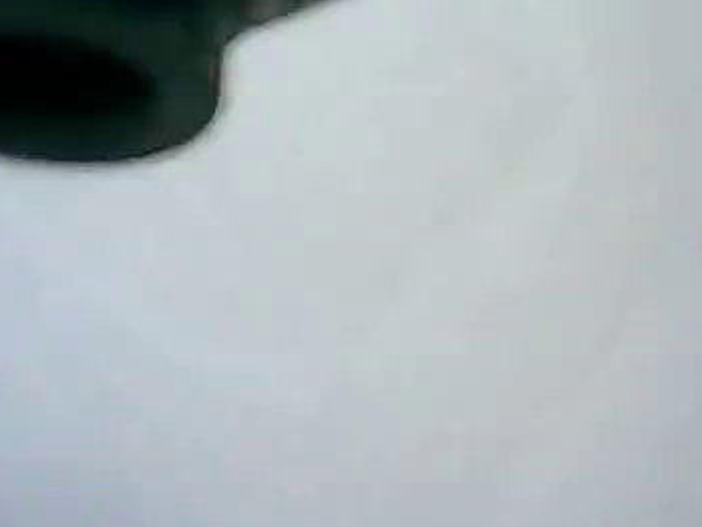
- What depth does the camera see pixel (519, 165) at?
- About 18.0 cm
- Is pixel (338, 391) further back in the scene than pixel (552, 95)?
- Yes
- Camera distance of pixel (618, 491)?
- About 20.8 cm
- What is the distance between pixel (680, 1) and pixel (519, 165), measured point to point?
- About 4.3 cm
- pixel (586, 427) or pixel (680, 1) nearer to camera
- Pixel (680, 1)
- I want to know how far pixel (546, 399) is from the camera.
- About 20.1 cm
- How far apart are pixel (618, 491) and pixel (586, 427) in real space, point to point?
- About 2.0 cm
- Distance from pixel (552, 95) to pixel (338, 391)?
- About 8.1 cm
